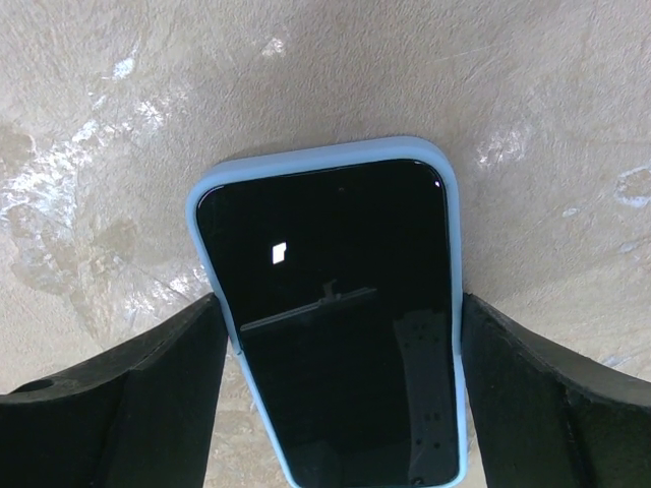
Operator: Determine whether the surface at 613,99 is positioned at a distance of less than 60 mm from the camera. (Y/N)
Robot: N.
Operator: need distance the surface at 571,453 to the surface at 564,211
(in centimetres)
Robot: Around 8.0 cm.
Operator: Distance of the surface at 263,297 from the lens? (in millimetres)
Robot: Around 137 mm.
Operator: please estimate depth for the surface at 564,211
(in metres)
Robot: Around 0.129 m.
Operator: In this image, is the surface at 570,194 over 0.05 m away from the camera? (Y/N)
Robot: Y.
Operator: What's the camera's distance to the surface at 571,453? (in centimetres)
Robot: Around 6.9 cm.
